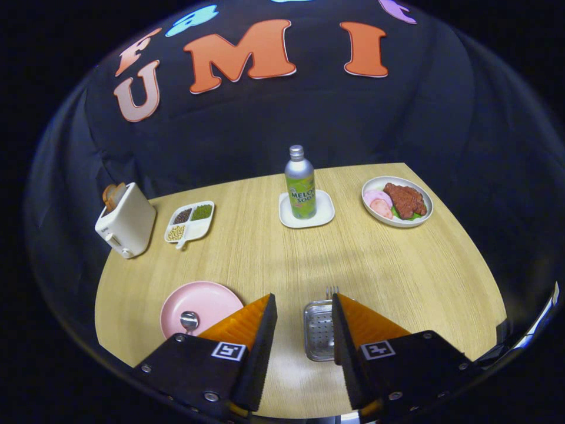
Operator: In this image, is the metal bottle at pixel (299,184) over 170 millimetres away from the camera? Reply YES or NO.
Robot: YES
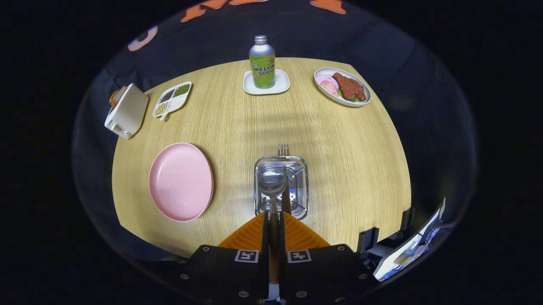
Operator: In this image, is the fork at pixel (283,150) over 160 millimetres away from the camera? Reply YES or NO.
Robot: YES
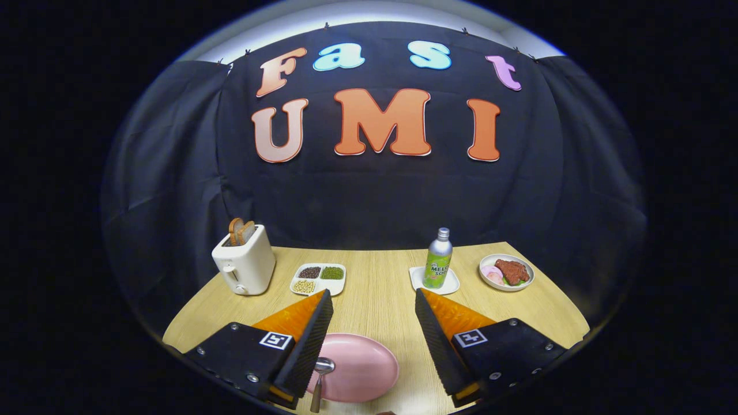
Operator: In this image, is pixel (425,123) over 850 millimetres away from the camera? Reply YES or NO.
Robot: NO
